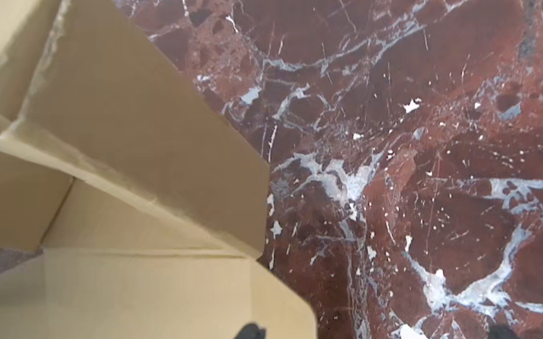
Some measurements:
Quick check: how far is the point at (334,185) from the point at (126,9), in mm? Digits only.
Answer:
363
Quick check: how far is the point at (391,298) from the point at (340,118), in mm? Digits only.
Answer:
139
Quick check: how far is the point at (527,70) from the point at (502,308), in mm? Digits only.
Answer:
159
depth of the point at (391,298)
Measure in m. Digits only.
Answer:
0.281
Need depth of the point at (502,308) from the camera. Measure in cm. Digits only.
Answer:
24.3
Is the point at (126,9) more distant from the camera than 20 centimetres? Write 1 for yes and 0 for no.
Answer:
1
